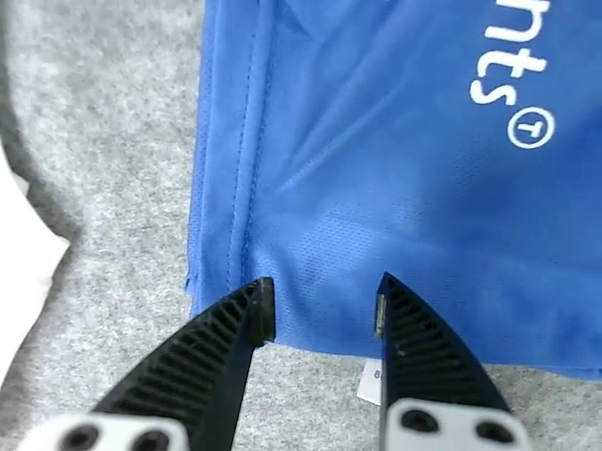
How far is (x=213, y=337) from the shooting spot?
0.102 metres

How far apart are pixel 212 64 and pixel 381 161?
0.062 m

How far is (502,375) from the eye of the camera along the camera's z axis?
0.193 metres

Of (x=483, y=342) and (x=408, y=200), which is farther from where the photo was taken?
(x=483, y=342)

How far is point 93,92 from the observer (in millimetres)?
132

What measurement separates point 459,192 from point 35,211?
144 millimetres

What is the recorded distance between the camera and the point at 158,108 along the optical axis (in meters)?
0.136

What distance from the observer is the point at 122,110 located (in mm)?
135

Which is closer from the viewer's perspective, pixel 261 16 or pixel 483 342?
pixel 261 16

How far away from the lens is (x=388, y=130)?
0.139 meters

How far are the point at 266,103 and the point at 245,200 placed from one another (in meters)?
0.034

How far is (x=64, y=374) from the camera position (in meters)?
0.189

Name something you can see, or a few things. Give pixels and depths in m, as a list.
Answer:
- blue shirt [376, 169]: 0.144 m
- small white tag [369, 383]: 0.193 m

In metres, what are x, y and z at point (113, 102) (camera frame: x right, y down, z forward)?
(-0.055, -0.037, 0.134)

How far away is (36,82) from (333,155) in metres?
0.095

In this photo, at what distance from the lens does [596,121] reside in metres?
0.134

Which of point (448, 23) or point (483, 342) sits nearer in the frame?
point (448, 23)

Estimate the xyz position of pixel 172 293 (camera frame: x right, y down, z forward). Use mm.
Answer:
(-46, 29, 169)
